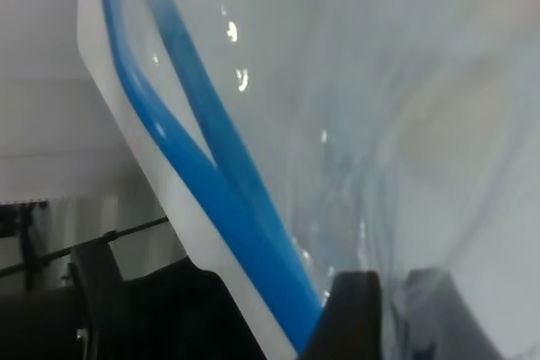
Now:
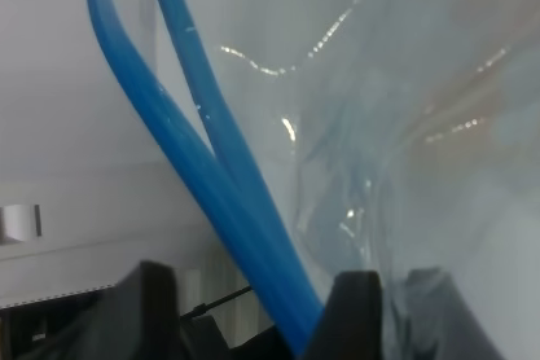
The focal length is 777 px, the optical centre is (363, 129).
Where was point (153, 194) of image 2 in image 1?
[70, 113]
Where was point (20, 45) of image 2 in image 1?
out of view
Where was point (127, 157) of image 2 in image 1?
[41, 70]
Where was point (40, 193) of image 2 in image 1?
out of view
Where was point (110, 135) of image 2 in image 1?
[24, 45]
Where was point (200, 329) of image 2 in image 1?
[94, 256]
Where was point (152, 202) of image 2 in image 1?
[68, 121]
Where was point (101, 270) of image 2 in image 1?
[8, 184]
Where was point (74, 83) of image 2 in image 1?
out of view
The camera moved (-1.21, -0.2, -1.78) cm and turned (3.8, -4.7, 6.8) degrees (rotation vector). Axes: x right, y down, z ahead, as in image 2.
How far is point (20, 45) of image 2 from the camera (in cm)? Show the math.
Match in image 1: out of view, so can't triangulate
Estimated depth: about 90.9 cm
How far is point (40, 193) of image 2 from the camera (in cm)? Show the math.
Match in image 1: out of view, so can't triangulate
Estimated depth: about 163.2 cm
